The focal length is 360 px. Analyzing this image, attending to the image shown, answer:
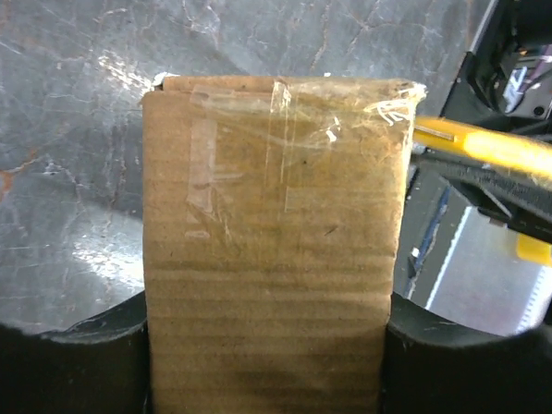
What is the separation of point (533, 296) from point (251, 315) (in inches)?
30.33

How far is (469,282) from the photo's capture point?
1.600 ft

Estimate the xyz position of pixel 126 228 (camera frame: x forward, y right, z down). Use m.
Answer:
(0.209, -0.087, 0.013)

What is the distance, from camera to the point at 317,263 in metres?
0.075

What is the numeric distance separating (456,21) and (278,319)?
1.286ft

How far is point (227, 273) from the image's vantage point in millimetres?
75

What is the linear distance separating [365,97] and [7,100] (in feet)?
0.563

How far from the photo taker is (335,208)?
7.5 centimetres

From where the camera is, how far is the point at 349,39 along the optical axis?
0.920 feet

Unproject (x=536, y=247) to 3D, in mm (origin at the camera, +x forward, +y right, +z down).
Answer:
(538, 389, 60)

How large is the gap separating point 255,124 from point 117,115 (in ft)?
0.492

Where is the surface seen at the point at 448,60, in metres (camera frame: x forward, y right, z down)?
(0.363, 0.173, -0.147)

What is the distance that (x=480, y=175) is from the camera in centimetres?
16.8

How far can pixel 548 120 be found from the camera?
7.77 inches

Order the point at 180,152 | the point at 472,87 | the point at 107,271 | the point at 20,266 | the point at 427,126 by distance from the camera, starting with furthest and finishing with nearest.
1. the point at 472,87
2. the point at 107,271
3. the point at 20,266
4. the point at 427,126
5. the point at 180,152

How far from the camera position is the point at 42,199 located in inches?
7.12

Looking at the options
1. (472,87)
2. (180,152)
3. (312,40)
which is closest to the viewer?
(180,152)

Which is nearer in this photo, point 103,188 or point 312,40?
point 103,188

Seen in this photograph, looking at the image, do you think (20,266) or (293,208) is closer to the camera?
(293,208)

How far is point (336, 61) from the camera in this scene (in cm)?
27.7

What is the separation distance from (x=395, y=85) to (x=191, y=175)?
44mm

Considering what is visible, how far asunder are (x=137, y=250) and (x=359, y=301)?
0.172m

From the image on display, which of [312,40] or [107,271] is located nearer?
[107,271]
